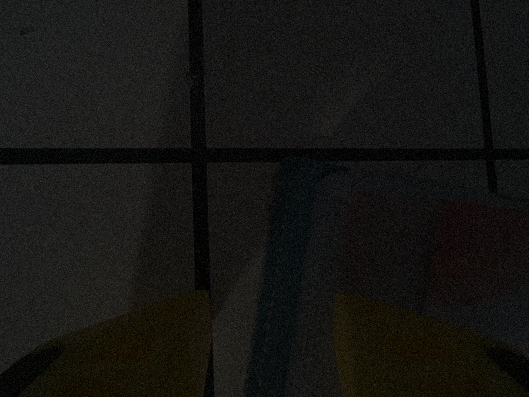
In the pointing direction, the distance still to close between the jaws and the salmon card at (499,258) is 2.3 cm.
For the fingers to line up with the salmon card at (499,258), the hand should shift 7.2 cm to the right.
